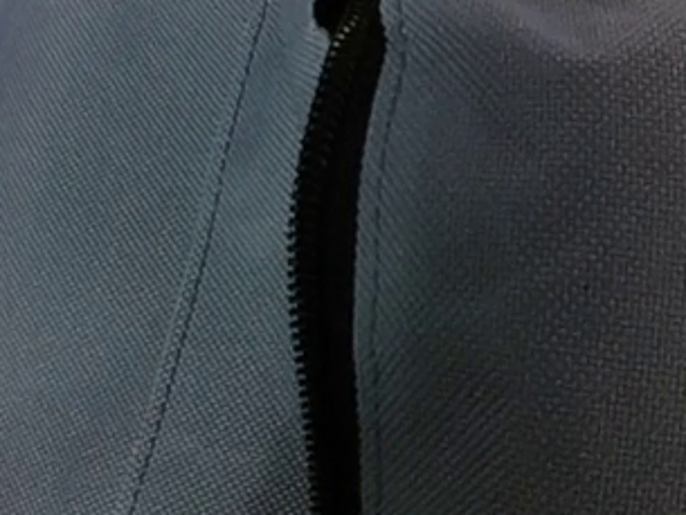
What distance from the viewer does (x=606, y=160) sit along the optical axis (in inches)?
4.01

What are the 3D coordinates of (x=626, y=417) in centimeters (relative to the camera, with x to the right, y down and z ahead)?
(3.6, 2.0, 9.3)

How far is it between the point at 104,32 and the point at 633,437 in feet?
0.415

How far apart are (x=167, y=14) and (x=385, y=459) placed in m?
0.095

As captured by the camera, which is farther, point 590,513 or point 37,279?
point 37,279

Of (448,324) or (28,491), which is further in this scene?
(28,491)

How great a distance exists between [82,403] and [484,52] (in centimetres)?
9.3

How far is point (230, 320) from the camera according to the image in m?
0.127

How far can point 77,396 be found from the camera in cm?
13.6

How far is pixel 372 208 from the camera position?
4.58 inches

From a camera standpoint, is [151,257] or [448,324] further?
[151,257]

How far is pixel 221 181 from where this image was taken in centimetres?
13.3

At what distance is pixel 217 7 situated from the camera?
5.56 inches

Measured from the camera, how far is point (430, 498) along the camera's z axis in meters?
0.103

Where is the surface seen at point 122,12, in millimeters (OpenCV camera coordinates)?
(-46, -51, 151)

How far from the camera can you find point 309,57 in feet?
0.425

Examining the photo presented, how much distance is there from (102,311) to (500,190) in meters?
0.075

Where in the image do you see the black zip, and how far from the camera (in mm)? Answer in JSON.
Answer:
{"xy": [327, 270], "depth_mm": 118}
